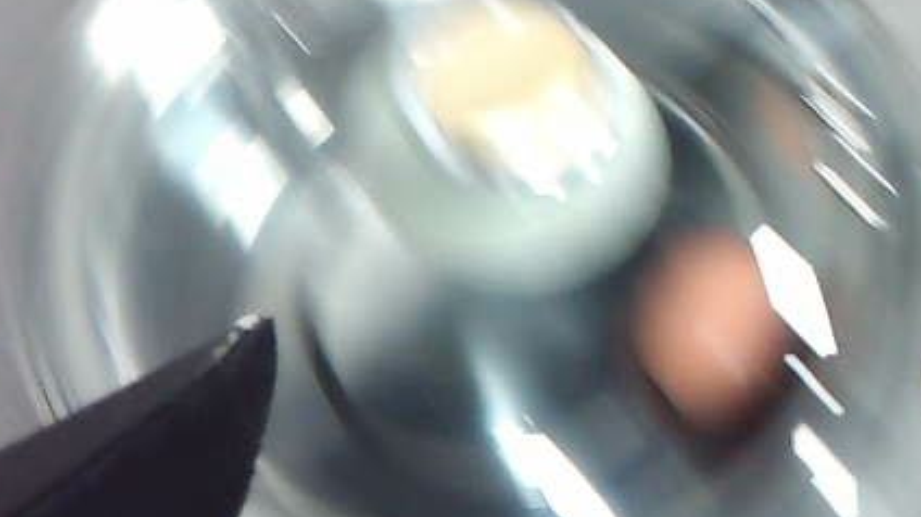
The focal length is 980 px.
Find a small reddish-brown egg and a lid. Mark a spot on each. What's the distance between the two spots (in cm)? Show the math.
Small reddish-brown egg: pixel (709, 331), depth ≈ 32.5 cm
Lid: pixel (483, 101), depth ≈ 21.2 cm
Gap in the image plane ≈ 9.3 cm
Depth gap = 32.5 - 21.2 = 11.3 cm
Total distance = √(gap in the image plane² + depth gap²) = √(9.3² + 11.3²) = 14.6 cm
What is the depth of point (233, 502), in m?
0.117
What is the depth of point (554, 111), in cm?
21.5
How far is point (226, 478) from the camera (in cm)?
11.5
